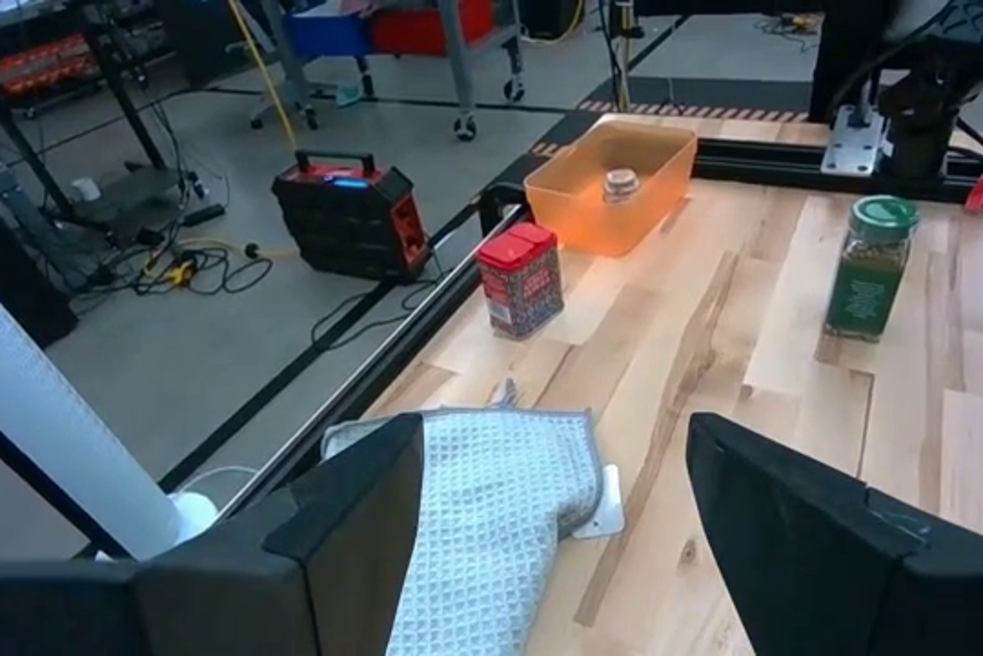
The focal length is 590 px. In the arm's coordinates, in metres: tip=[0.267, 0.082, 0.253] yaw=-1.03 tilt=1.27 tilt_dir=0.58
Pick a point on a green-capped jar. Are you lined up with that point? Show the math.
Green-capped jar: at (885, 215)
Where the gripper would land if it went straight down: below the image
Offset right in the image ≈ 0.248 m
Offset up in the image ≈ 0.310 m
Image right, in the arm's axes = (cos(yaw), sin(yaw)) = (cos(-1.03), sin(-1.03)) = (0.515, -0.857)
Image up, in the arm's axes = (-sin(yaw), cos(yaw)) = (0.857, 0.515)
Move = offset right × image right + offset up × image up = 0.248 × (0.515, -0.857) + 0.310 × (0.857, 0.515) = (0.393, -0.053) m
Goal = tip + move = (0.267, 0.082) + (0.393, -0.053) = (0.660, 0.029) m
Distance to move = √(0.393² + (-0.053)²) = 0.397 m
Lined up (within 0.02 m)? 0.397 ≥ 0.02, so no
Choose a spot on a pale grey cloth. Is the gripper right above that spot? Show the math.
Pale grey cloth: at (512, 481)
Where the gripper would land if it went straight down: below the image
Offset right in the image ≈ -0.036 m
Offset up in the image ≈ 0.175 m
Image right, in the arm's axes = (cos(yaw), sin(yaw)) = (cos(-1.03), sin(-1.03)) = (0.515, -0.857)
Image up, in the arm's axes = (-sin(yaw), cos(yaw)) = (0.857, 0.515)
Move = offset right × image right + offset up × image up = -0.036 × (0.515, -0.857) + 0.175 × (0.857, 0.515) = (0.131, 0.121) m
Goal = tip + move = (0.267, 0.082) + (0.131, 0.121) = (0.398, 0.203) m
Distance to move = √(0.131² + 0.121²) = 0.178 m
Lined up (within 0.02 m)? 0.178 ≥ 0.02, so no
